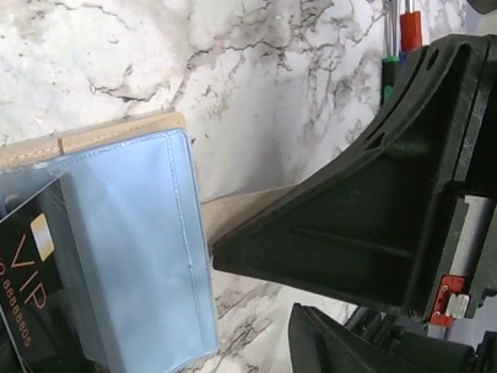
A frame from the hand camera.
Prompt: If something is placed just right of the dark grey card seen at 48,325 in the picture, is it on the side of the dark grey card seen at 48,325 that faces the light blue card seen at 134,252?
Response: Yes

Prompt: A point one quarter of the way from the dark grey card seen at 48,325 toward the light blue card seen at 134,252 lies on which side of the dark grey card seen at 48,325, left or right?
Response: Right

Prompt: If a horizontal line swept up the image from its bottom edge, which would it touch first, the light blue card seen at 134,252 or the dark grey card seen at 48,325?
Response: The dark grey card

